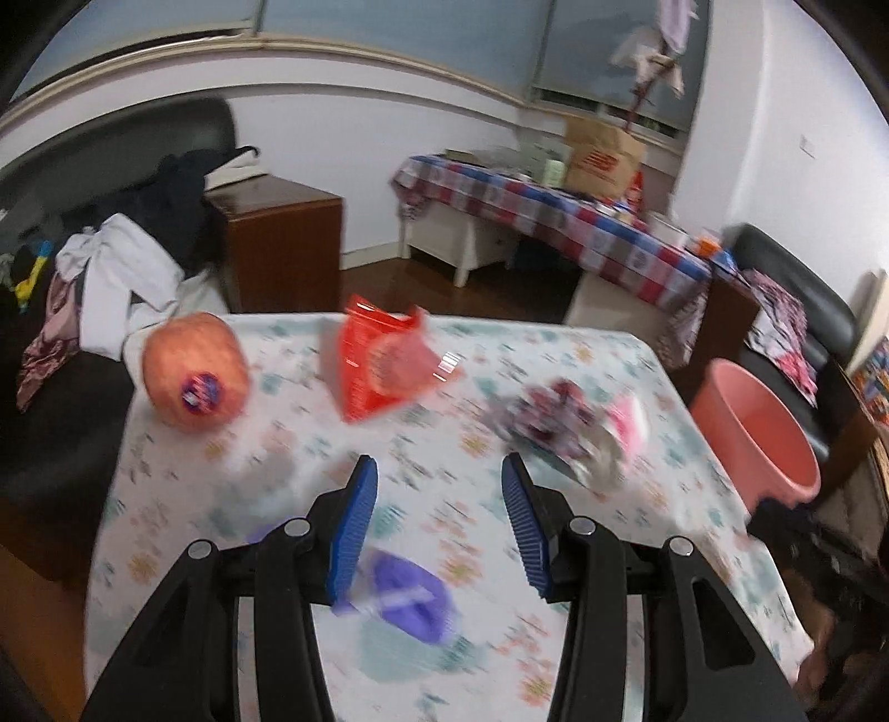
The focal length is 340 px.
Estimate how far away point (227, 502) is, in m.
0.163
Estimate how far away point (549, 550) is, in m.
0.071
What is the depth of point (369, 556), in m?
0.162
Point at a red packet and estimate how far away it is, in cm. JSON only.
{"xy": [384, 361], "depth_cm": 25.3}
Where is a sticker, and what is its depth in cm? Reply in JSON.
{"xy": [201, 394], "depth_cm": 16.4}
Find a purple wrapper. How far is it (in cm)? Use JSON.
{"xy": [409, 606], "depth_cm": 12.5}
